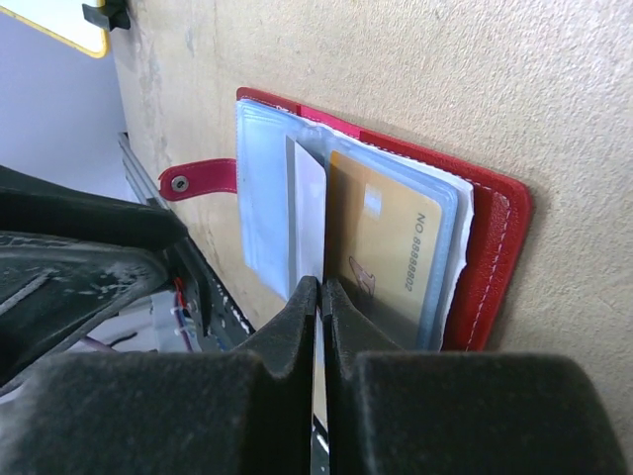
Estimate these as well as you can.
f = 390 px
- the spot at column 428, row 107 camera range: 11 centimetres
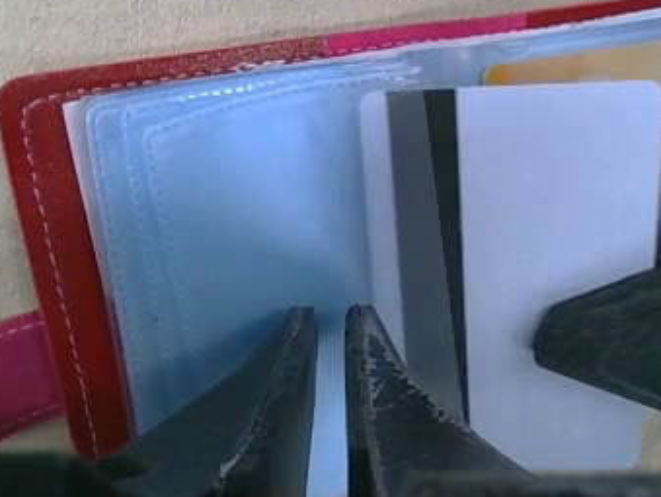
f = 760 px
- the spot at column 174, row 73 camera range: 13 centimetres
